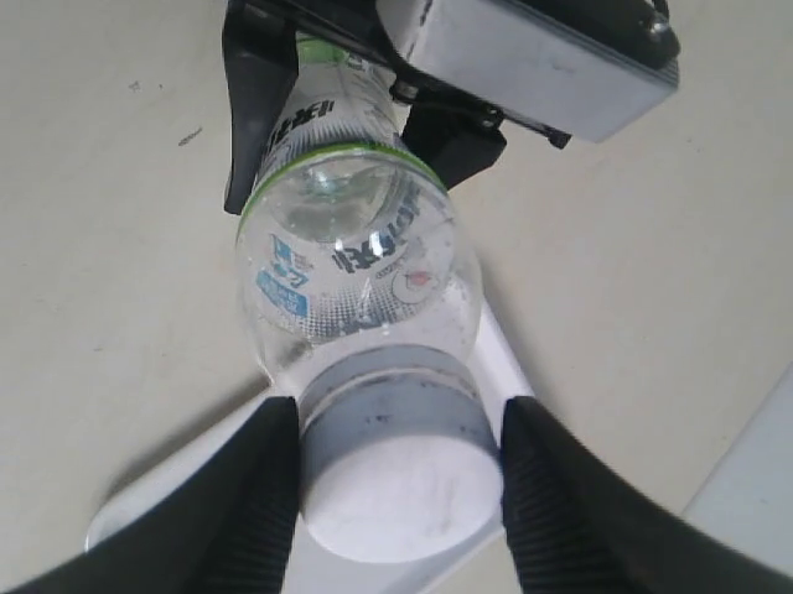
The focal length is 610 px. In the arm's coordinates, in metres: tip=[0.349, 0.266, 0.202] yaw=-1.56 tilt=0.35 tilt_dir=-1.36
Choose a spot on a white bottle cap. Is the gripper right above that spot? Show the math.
White bottle cap: at (399, 484)
Going straight down, the gripper lands at: (248, 219)
Gap right in the picture ≈ -0.009 m, ignoring height (the point only appears right of the landing spot because of the viewpoint)
Gap up in the picture ≈ 0.009 m, ignoring height (the point only appears below the landing spot because of the viewpoint)
Picture right, in the arm's axes = (cos(yaw), sin(yaw)) = (cos(-1.56), sin(-1.56)) = (0.011, -1.000)
Picture up, in the arm's axes = (-sin(yaw), cos(yaw)) = (1.000, 0.011)
Move = gap right * picture right + gap up * picture up = -0.009 * (0.011, -1.000) + 0.009 * (1.000, 0.011) = (0.009, 0.009) m
New position = tip + move = (0.349, 0.266) + (0.009, 0.009) = (0.358, 0.275) m
Length of the move = sqrt(0.009^2 + 0.009^2) = 0.013 m
Lined up (within 0.02 m)? 0.013 < 0.02, so yes
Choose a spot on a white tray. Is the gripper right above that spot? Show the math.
White tray: at (139, 498)
Going straight down, the gripper lands at: (248, 219)
Gap right in the picture ≈ -0.065 m
Gap up in the picture ≈ -0.148 m
Picture right, in the arm's axes = (cos(yaw), sin(yaw)) = (cos(-1.56), sin(-1.56)) = (0.011, -1.000)
Picture up, in the arm's axes = (-sin(yaw), cos(yaw)) = (1.000, 0.011)
Move = gap right * picture right + gap up * picture up = -0.065 * (0.011, -1.000) + (-0.148) * (1.000, 0.011) = (-0.149, 0.063) m
New position = tip + move = (0.349, 0.266) + (-0.149, 0.063) = (0.200, 0.329) m
Length of the move = sqrt((-0.149)^2 + 0.063^2) = 0.162 m
Lined up (within 0.02 m)? 0.162 >= 0.02, so no
